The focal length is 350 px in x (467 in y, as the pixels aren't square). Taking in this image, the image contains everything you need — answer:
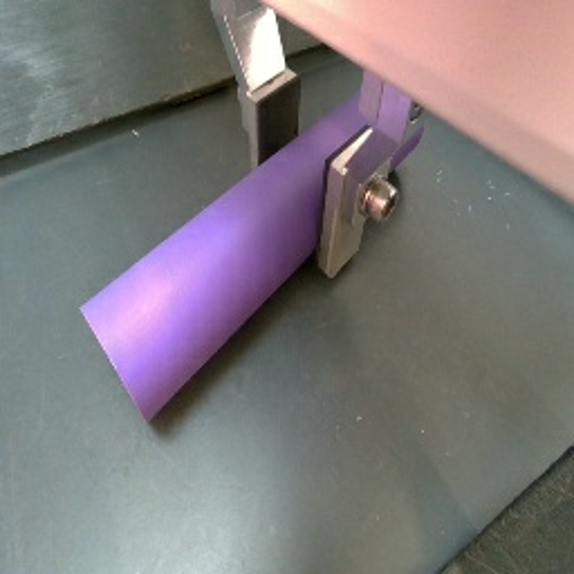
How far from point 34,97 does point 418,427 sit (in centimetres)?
21.1

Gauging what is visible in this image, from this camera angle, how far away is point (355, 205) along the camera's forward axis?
0.113 m

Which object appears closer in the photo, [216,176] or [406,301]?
[406,301]

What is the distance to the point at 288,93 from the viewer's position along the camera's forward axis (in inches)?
5.22

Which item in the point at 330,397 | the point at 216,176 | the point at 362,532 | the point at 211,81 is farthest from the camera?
the point at 211,81

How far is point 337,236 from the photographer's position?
0.403 feet

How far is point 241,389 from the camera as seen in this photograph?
0.121 metres

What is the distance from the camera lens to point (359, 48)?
0.061 m

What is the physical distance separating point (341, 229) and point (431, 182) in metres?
0.079

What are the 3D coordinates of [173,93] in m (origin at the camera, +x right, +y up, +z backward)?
(-0.061, 0.085, -0.201)

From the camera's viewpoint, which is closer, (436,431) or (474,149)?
(436,431)

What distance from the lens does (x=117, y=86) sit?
0.190m

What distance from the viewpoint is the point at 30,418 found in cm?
11.6

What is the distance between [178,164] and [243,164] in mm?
34

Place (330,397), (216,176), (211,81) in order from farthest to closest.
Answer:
(211,81) → (216,176) → (330,397)

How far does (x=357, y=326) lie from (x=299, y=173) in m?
0.048

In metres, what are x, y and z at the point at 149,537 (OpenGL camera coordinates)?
(-0.037, -0.053, -0.098)

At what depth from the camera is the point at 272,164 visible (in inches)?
4.92

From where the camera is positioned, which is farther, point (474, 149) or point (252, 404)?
point (474, 149)

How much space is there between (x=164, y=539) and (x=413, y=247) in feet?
0.409

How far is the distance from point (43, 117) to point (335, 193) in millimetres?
162

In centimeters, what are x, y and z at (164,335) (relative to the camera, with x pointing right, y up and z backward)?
(-3.2, -1.0, -9.8)

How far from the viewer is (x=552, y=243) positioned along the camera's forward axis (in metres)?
0.153
